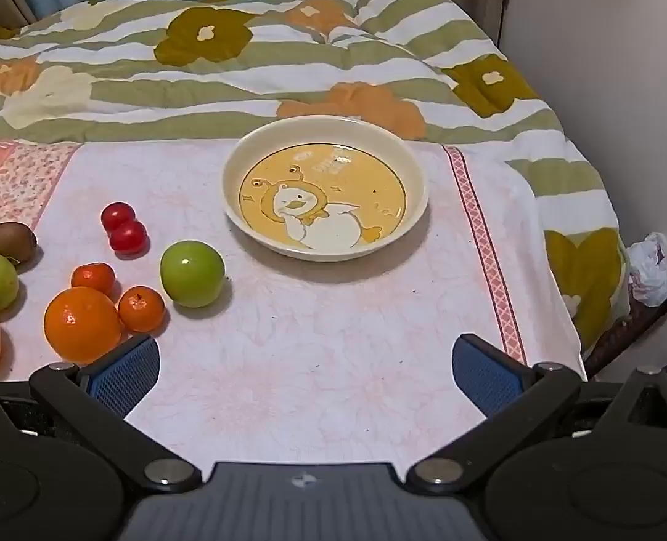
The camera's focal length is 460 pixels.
The spot at (x=352, y=74) to the spot at (x=212, y=186), how far?
[A] 286 millimeters
[B] 141 millimeters
[C] 580 millimeters
[D] 1176 millimeters

C

How far away from the viewer does the spot at (x=446, y=344) sit?
[A] 354 millimeters
[B] 742 millimeters

A

Tell me if the spot at (x=60, y=388) is farther away than the spot at (x=335, y=302).
[A] Yes
[B] No

B

Estimate the distance between the camera and the spot at (x=352, y=74).
[A] 902 millimeters
[B] 502 millimeters

A

The spot at (x=637, y=401) is how far from the camera?
[A] 17 millimeters
[B] 141 millimeters
[C] 35 millimeters
[D] 70 millimeters

D

Compute the depth of the spot at (x=212, y=186) in camera coordinates.
[A] 304 millimeters
[B] 205 millimeters
[C] 450 millimeters
[D] 668 millimeters

C

what depth is the spot at (x=409, y=67) at
[A] 507 millimeters
[B] 1593 millimeters
[C] 286 millimeters
[D] 899 millimeters

D

